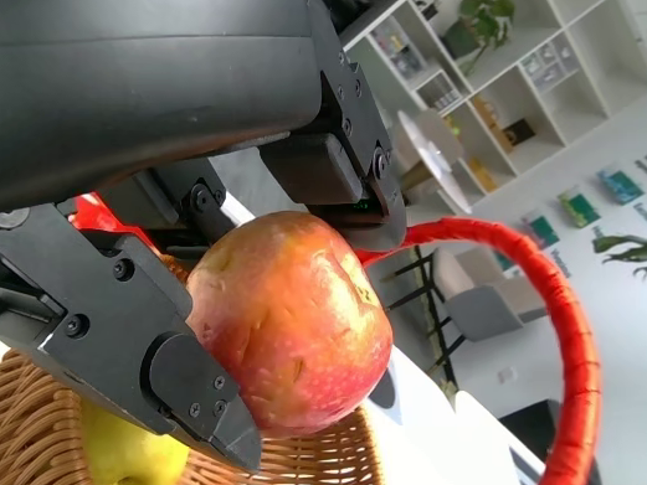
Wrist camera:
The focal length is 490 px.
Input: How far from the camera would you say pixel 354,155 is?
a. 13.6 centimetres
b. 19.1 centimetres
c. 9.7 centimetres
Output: a. 13.6 centimetres
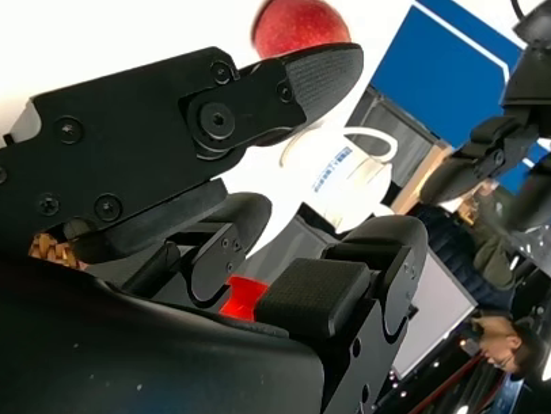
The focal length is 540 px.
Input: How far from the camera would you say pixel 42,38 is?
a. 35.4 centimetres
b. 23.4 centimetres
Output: b. 23.4 centimetres
